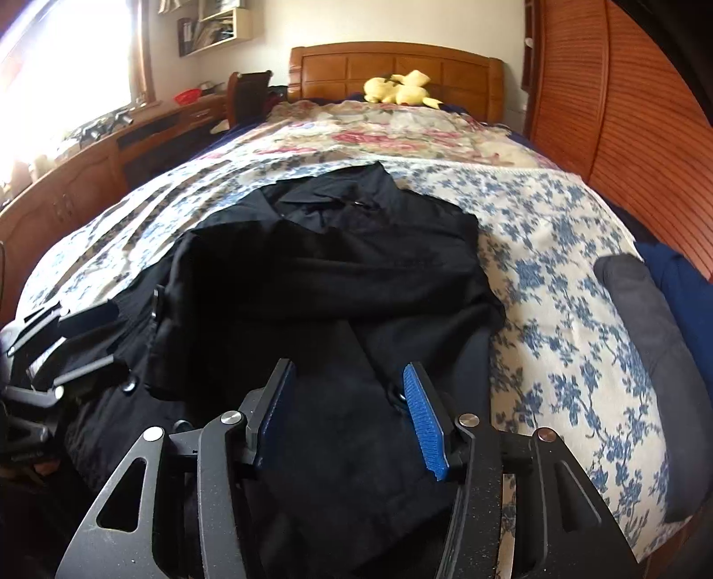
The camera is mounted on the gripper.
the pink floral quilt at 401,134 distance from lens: 97.3 cm
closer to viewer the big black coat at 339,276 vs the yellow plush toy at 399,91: The big black coat
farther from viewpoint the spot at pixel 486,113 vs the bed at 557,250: The spot at pixel 486,113
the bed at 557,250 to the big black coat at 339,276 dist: 37.7 cm
